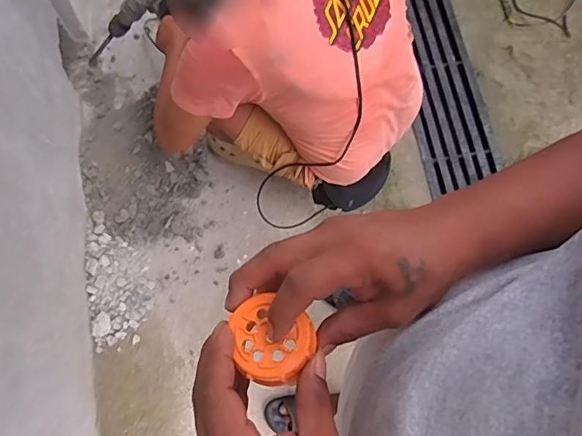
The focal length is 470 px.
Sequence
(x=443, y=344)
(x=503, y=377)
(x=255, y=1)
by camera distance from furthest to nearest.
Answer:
(x=255, y=1), (x=443, y=344), (x=503, y=377)

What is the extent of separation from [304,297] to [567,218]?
0.596ft

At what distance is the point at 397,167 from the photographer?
4.759 ft

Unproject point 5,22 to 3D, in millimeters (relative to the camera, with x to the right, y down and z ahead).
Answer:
(-611, -416, 944)

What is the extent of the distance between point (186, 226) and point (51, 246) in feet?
1.300

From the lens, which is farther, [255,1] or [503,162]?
[503,162]

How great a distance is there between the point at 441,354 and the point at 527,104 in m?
1.512

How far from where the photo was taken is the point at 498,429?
24.8 cm

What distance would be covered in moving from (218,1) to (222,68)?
1.258 ft

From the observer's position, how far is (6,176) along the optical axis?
2.741ft

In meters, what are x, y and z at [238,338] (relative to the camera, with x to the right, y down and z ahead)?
(-0.036, 0.079, 0.303)

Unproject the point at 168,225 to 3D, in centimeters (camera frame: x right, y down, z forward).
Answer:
(-35.6, 2.3, 130.2)

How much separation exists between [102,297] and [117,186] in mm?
315

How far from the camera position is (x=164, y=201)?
1.317 meters

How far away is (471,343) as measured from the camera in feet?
0.922

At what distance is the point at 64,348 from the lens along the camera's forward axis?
98.2cm

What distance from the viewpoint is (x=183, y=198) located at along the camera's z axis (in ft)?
4.365

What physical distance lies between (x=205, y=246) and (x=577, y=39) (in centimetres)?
141.9

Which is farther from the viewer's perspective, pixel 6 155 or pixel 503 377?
pixel 6 155

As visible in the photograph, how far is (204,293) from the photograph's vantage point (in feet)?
4.226

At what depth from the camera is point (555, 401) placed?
0.793 feet

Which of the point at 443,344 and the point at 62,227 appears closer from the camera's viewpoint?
the point at 443,344

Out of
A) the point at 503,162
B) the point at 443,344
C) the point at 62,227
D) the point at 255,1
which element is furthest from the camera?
the point at 503,162
